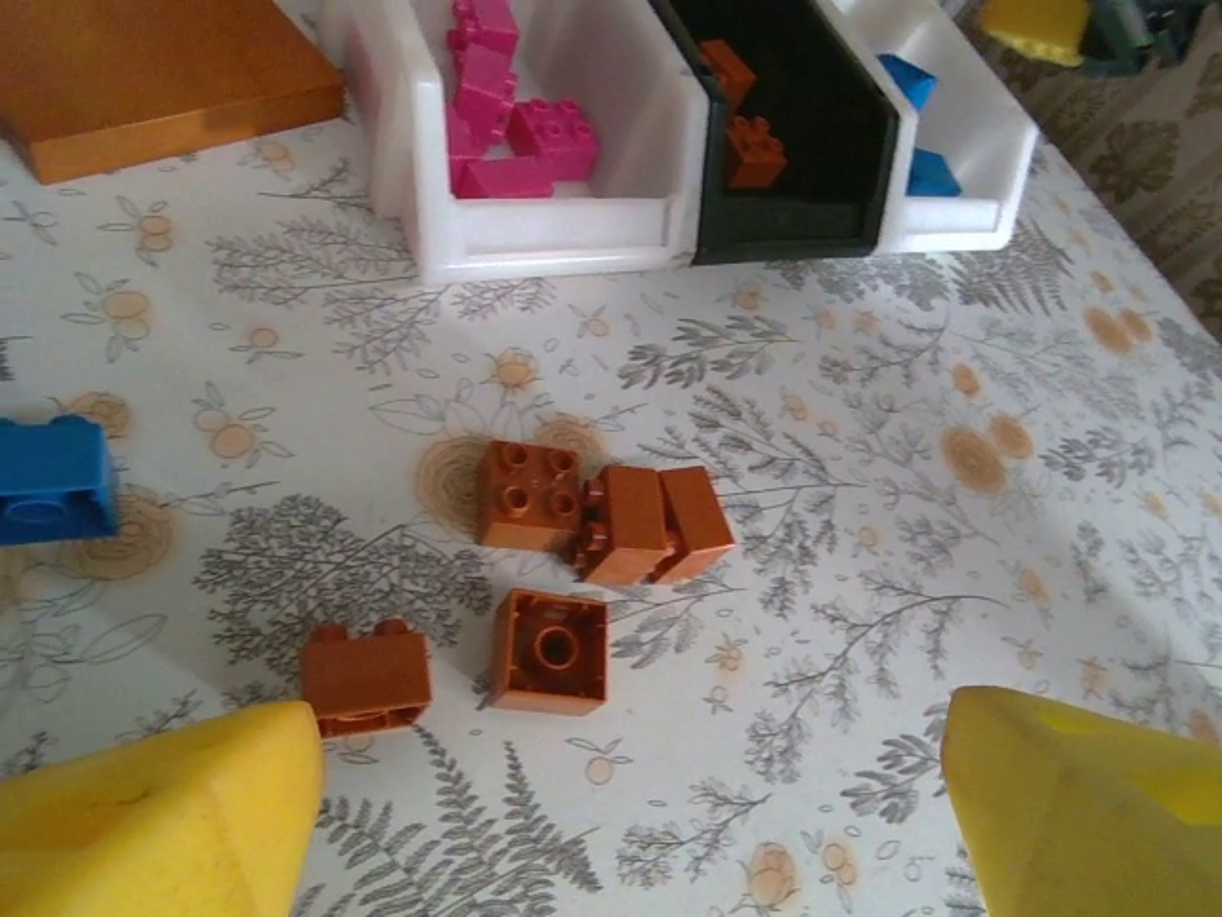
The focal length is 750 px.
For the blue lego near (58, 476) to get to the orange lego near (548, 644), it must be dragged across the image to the right.
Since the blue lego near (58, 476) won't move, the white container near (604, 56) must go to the left in the image to meet it.
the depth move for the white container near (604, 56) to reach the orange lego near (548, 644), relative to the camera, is closer
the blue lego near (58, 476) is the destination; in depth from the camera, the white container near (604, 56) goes closer
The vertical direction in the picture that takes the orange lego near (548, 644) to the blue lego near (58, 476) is up.
